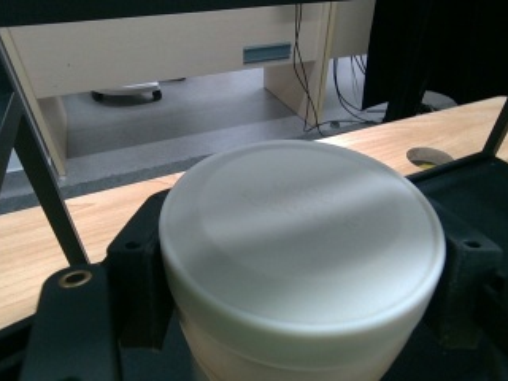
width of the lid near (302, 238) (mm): 59
